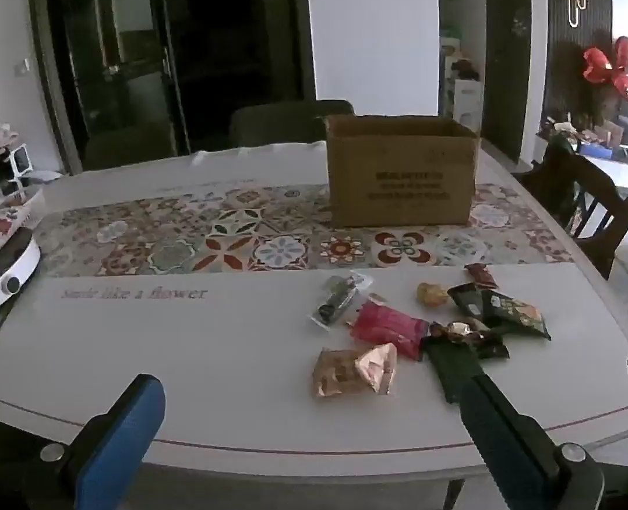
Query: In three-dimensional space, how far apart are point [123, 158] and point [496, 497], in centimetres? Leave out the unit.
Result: 155.2
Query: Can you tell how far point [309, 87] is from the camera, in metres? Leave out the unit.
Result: 1.578
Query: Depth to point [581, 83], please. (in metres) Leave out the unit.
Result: 1.981
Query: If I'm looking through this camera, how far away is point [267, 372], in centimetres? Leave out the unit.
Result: 35.6
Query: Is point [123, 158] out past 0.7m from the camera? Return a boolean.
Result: True
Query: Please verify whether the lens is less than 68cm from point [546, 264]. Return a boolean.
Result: True
